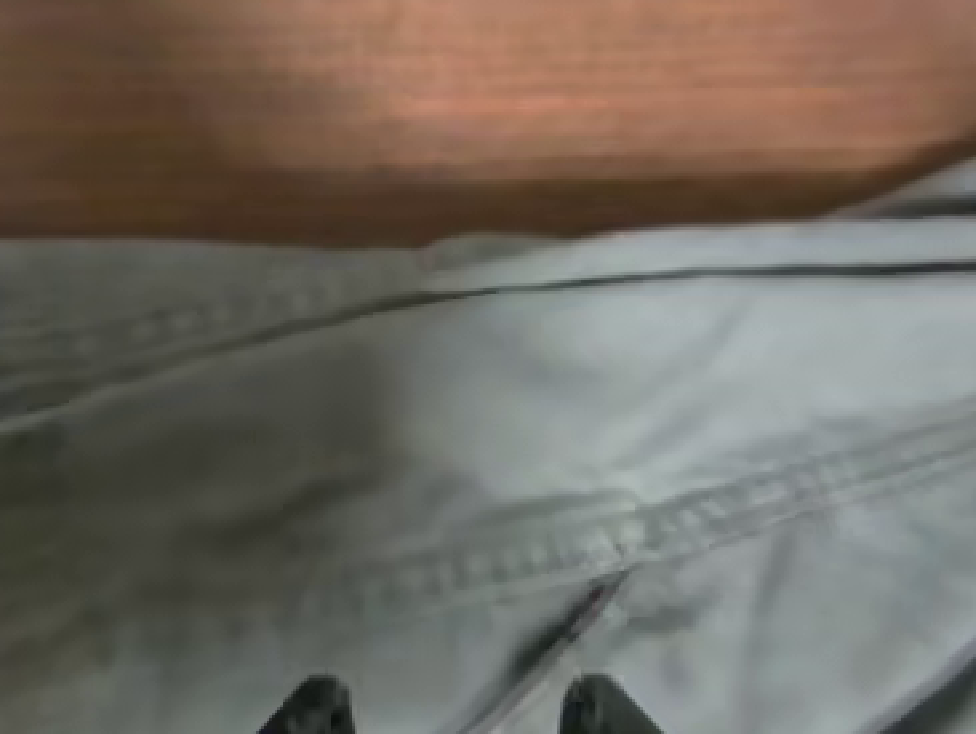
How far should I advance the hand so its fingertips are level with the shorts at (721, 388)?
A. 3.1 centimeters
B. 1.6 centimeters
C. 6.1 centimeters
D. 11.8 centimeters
D. 11.8 centimeters
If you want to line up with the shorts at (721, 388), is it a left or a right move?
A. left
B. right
B. right
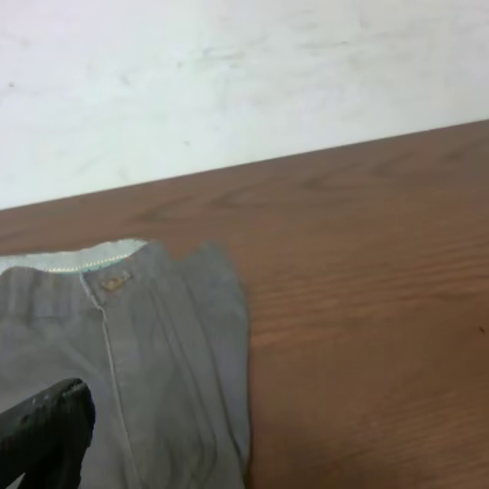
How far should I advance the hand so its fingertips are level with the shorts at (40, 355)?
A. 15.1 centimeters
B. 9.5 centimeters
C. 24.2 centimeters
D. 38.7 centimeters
A. 15.1 centimeters
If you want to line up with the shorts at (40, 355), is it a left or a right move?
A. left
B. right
A. left
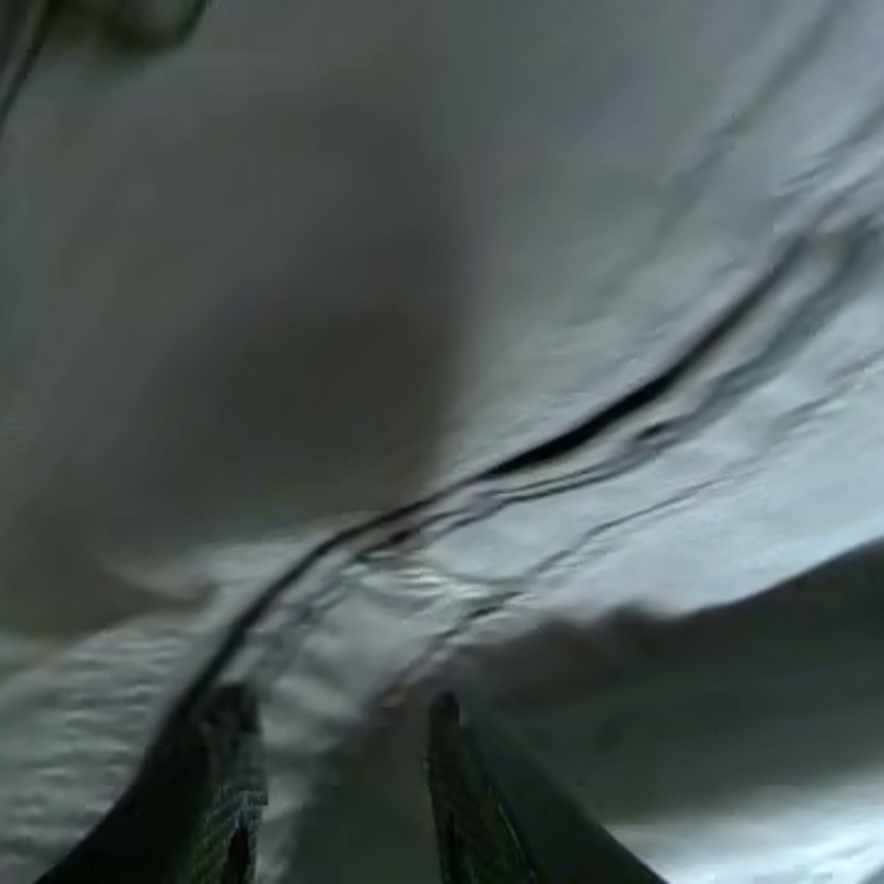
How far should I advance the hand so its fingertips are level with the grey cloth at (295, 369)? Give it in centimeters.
2.0 centimeters
